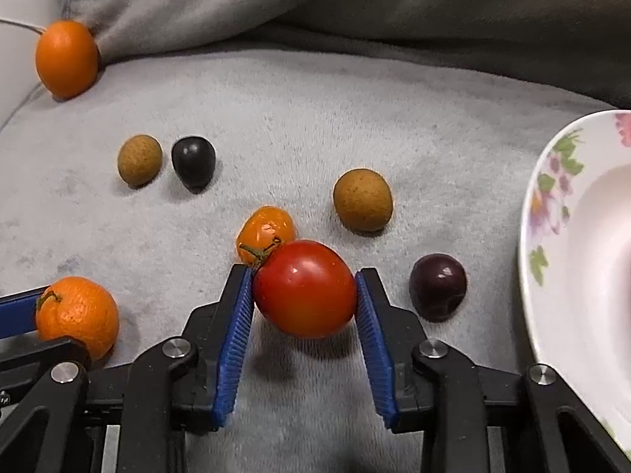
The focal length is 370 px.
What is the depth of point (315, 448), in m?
0.10
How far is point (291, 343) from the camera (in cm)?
13.3
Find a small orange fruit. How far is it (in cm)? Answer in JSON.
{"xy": [65, 47], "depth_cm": 27.5}
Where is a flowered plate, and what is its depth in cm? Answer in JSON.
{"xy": [602, 302], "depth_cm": 10.7}
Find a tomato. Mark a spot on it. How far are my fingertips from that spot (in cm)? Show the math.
Where the fingertips would meet: pixel (302, 285), depth: about 12.9 cm
Tomato: pixel (304, 291), depth: about 10.5 cm
Ahead = object depth - fingertip depth = 10.5 - 12.9 = -2.4 cm
Right of the fingertips: about 0.0 cm
Down from the fingertips: about -0.5 cm
Total distance = sqrt(ahead^2 + right^2 + down^2) = sqrt((-2.4)^2 + 0.0^2 + (-0.5)^2) = 2.5 cm
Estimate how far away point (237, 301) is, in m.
0.10
